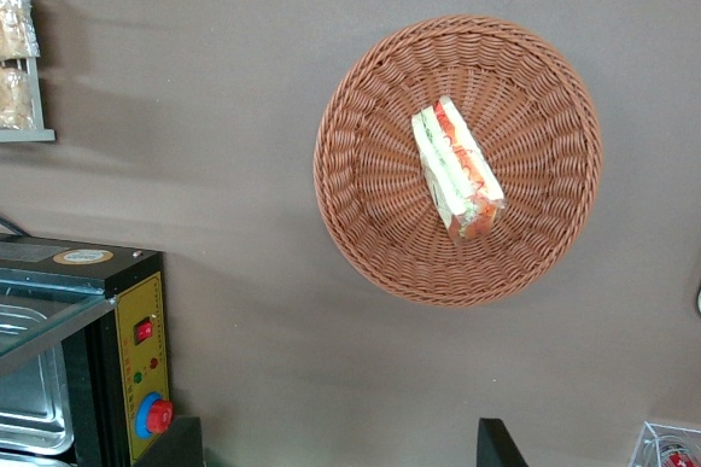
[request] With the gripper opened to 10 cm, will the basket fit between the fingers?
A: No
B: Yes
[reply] A: No
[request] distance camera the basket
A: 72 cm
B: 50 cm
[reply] B: 50 cm
